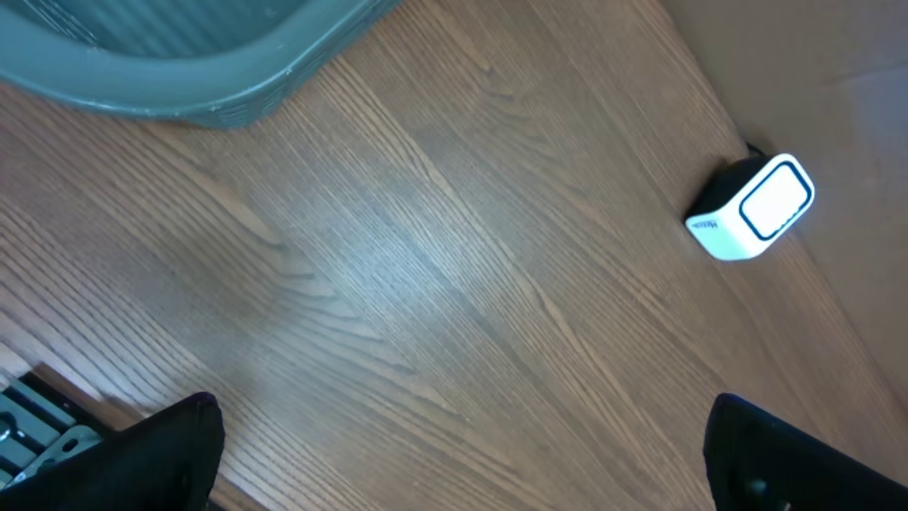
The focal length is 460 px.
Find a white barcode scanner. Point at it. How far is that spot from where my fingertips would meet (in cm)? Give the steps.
Where the fingertips would meet: at (451, 420), depth ≈ 9.5 cm
White barcode scanner: at (755, 198), depth ≈ 54.9 cm
Ahead = object depth - fingertip depth = 54.9 - 9.5 = 45.4 cm
Right of the fingertips ≈ 36.0 cm
Down from the fingertips ≈ -10.5 cm
Total distance = √(ahead² + right² + down²) = √(45.4² + 36.0² + (-10.5)²) = 58.9 cm
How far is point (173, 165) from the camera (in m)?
0.388
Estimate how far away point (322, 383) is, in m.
0.440
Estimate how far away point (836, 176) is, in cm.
59.1
